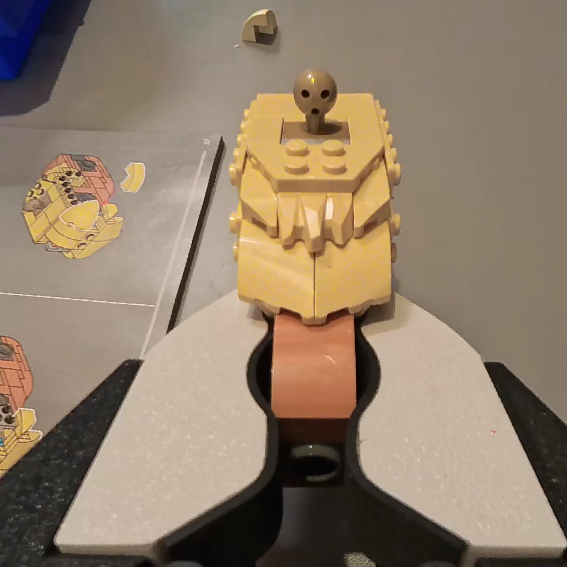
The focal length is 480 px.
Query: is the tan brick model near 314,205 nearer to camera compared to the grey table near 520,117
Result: Yes.
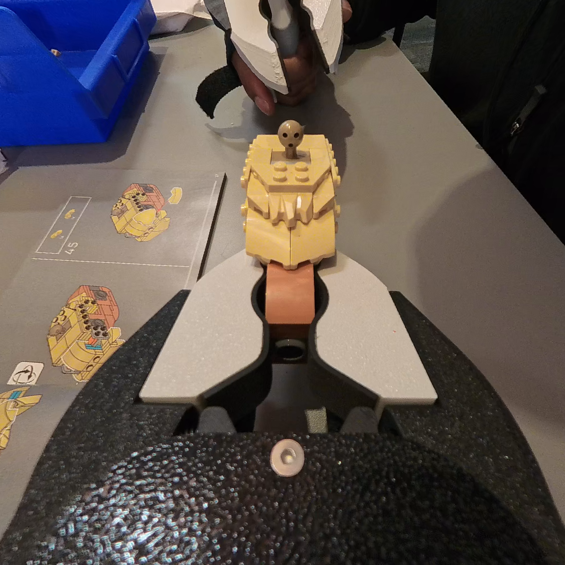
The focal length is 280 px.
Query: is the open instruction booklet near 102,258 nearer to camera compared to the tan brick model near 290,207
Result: No.
